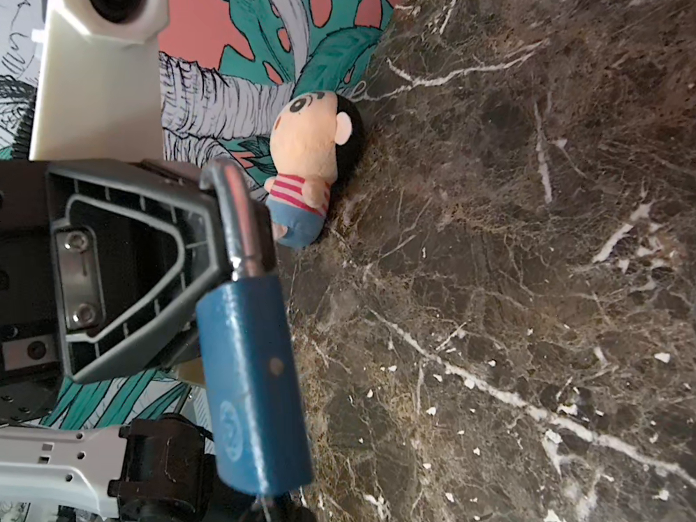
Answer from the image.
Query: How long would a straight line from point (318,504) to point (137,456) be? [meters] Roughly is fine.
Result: The distance separating point (318,504) and point (137,456) is roughly 0.16 meters.
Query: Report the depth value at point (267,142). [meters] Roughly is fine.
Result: The range from the camera to point (267,142) is 0.67 meters.
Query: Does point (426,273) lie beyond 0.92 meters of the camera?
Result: no
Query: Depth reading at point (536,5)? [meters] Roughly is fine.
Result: Along the camera's viewing axis, point (536,5) is 0.42 meters out.
